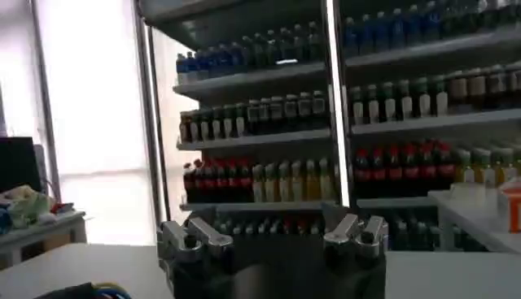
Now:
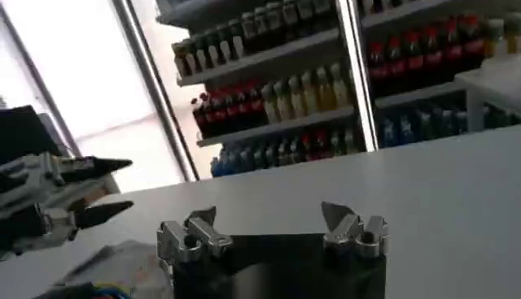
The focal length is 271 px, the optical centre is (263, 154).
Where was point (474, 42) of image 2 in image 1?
[446, 166]
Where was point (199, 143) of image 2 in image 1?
[182, 206]
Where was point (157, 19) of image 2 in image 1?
[174, 88]
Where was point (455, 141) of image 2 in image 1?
[416, 257]
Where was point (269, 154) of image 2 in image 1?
[249, 232]
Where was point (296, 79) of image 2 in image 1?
[287, 165]
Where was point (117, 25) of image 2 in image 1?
[138, 84]
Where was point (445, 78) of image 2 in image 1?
[420, 193]
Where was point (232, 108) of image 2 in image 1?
[222, 179]
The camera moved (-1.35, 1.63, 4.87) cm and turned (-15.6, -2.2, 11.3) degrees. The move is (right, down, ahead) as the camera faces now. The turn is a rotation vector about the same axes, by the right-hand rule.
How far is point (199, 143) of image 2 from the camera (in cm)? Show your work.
Same point in image 1: (182, 206)
Lens distortion: small
Without the rotation = (182, 206) rotated by (15.6, 2.2, -11.3) degrees = (199, 145)
Shift in y = 145 - 143 = 2 px, too small to triangulate
Depth ≈ 159.9 cm
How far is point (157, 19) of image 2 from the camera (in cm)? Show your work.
Same point in image 1: (174, 88)
Lens distortion: small
Without the rotation = (174, 88) rotated by (15.6, 2.2, -11.3) degrees = (157, 25)
Shift in y = 25 - 19 = 6 px, too small to triangulate
Depth ≈ 146.7 cm
